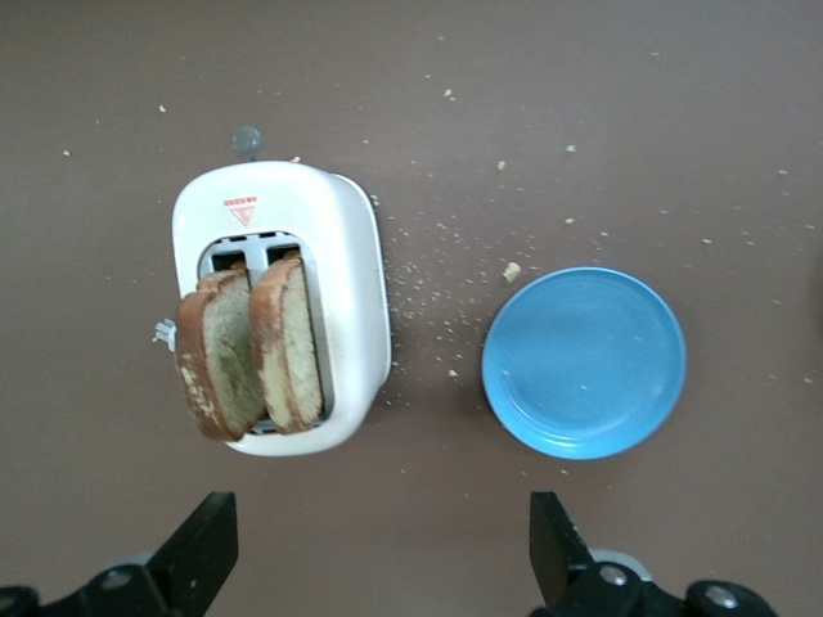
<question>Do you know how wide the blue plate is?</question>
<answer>Approx. 0.199 meters</answer>
